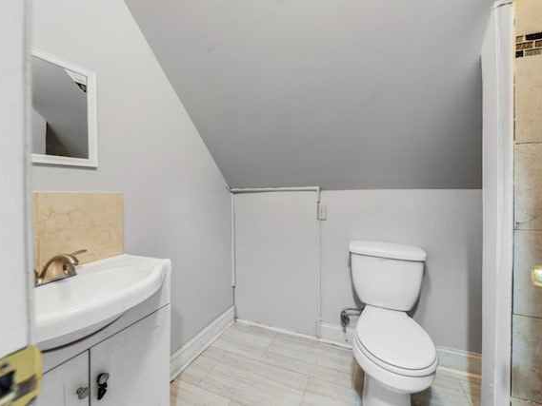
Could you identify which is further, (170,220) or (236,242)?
(236,242)

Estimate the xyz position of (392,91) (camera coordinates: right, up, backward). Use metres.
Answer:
(0.60, 0.54, -1.15)

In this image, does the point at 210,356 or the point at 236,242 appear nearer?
the point at 210,356

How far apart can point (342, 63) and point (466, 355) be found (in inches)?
72.0

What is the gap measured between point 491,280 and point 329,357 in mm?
1119

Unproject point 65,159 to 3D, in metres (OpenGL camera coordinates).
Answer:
(-0.81, 0.17, -1.00)

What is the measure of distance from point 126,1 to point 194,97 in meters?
0.49

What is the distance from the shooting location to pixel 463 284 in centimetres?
142

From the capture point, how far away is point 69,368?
76 centimetres

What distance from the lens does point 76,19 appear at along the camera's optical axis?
1031 mm

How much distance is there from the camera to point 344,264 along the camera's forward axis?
1705mm

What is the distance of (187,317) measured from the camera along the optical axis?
1.57 m

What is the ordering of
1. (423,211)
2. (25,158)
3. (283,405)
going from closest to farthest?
(25,158)
(283,405)
(423,211)

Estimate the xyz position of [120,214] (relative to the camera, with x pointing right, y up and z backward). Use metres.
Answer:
(-0.70, -0.05, -1.19)

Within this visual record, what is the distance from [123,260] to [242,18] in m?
1.21

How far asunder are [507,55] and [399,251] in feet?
3.27

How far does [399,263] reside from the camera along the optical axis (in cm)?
139

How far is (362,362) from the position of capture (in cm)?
106

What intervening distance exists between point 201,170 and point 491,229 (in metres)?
1.56

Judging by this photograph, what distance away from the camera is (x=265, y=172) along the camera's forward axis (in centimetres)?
176

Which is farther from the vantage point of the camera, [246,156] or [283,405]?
[246,156]

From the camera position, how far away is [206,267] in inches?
68.7

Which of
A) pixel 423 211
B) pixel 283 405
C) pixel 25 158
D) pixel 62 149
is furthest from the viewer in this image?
pixel 423 211
